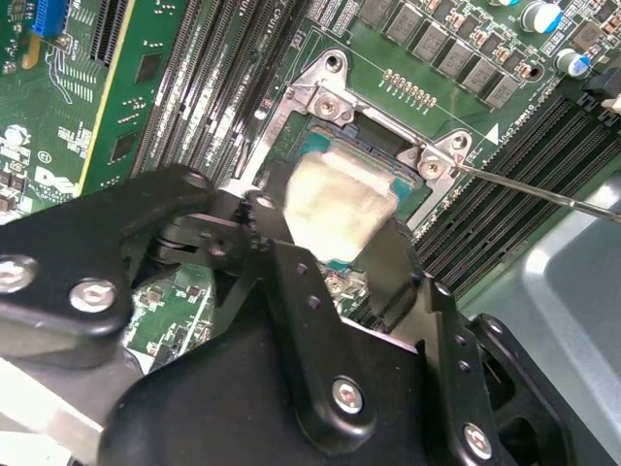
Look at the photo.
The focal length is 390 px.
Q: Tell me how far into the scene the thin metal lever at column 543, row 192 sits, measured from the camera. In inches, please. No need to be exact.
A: Roughly 4 inches.
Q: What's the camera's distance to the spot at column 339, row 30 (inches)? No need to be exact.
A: Estimated at 5 inches.
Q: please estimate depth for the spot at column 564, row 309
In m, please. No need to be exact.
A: Its depth is about 0.15 meters.
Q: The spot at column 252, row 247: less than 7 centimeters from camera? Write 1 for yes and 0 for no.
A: 0
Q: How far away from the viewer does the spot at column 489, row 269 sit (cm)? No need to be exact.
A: 18 centimeters or so.
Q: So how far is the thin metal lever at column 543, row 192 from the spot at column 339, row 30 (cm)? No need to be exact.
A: Roughly 8 centimeters.
